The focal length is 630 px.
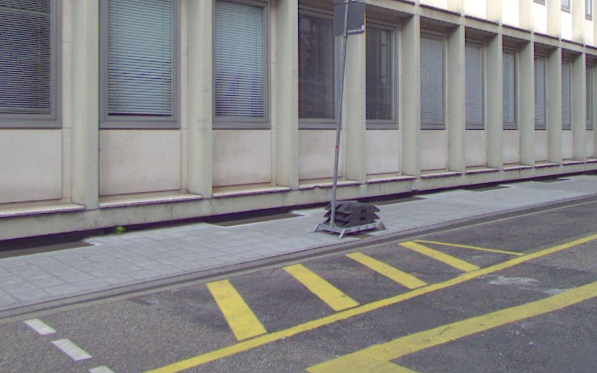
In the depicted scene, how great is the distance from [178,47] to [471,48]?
9155mm

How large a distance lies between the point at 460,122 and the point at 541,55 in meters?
5.61

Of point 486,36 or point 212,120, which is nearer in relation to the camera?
point 212,120

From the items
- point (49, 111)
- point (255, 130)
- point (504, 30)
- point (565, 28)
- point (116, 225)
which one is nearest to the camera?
point (49, 111)

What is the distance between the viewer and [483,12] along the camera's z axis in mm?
16243

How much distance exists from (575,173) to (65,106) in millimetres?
16684

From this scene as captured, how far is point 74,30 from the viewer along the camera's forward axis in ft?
26.9

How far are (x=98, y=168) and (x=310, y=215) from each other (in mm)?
3678

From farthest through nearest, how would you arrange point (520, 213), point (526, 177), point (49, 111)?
1. point (526, 177)
2. point (520, 213)
3. point (49, 111)

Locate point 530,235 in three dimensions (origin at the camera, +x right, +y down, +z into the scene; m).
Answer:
(3.31, 0.65, 9.27)

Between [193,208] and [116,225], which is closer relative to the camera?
[116,225]

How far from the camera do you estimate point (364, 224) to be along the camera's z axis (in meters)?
9.36

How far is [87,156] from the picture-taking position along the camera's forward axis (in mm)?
8230

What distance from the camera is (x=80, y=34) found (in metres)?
8.14

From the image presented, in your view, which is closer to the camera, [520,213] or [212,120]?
[212,120]

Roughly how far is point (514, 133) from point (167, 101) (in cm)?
1150

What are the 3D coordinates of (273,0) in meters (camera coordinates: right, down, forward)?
(-0.45, -3.18, 10.91)

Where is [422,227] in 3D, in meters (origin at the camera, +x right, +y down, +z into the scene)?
(1.87, 0.59, 9.76)

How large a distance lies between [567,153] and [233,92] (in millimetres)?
13906

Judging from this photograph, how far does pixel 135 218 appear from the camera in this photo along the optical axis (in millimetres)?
8833

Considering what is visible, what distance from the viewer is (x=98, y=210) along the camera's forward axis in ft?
27.5

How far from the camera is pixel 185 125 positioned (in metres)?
9.74

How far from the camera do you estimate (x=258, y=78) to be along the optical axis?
10.8m
